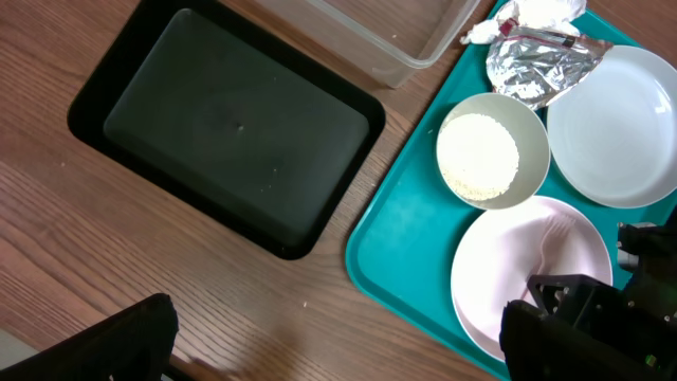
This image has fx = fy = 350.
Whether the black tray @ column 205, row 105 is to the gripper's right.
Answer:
no
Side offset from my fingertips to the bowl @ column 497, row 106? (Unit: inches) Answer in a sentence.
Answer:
The lateral shift required before the jaws line up with the bowl @ column 497, row 106 is 6.6 inches right.
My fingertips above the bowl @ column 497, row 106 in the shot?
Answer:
No.
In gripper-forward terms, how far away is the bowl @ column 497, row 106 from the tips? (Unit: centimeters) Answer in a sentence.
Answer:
The remaining forward travel before the fingers are even with the bowl @ column 497, row 106 is 29.5 centimeters.
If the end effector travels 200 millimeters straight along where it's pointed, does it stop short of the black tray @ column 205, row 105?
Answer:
yes
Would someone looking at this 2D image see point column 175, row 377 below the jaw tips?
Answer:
Yes.
